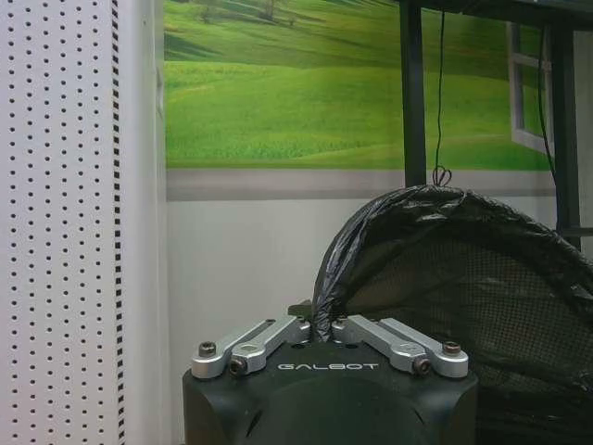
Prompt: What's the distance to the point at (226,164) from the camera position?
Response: I'd estimate 96.2cm.

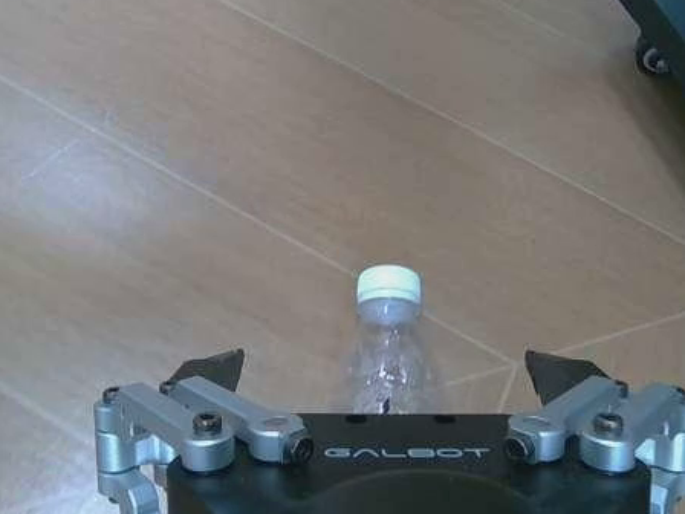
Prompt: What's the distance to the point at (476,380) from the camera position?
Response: I'd estimate 32.8cm.

